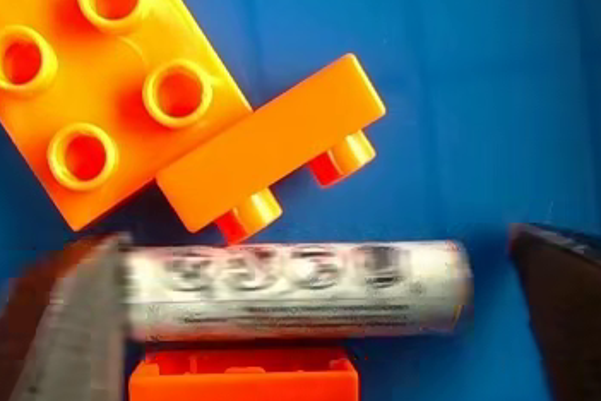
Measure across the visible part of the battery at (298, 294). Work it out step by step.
Real size ≈ 1.4 cm
Opposite edges: (297, 244), (300, 338)
Apparent size = √((300 - 297)² + (338 - 244)²) = 94 px
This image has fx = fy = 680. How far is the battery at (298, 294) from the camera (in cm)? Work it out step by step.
Depth = focal length × real size / apparent size = 680 × 1.4 / 94 = 10.1 cm
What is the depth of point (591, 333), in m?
0.08
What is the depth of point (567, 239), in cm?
8.9
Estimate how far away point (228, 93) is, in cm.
9.7
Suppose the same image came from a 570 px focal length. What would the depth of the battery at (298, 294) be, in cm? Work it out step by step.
Depth = focal length × real size / apparent size = 570 × 1.4 / 94 = 8.5 cm
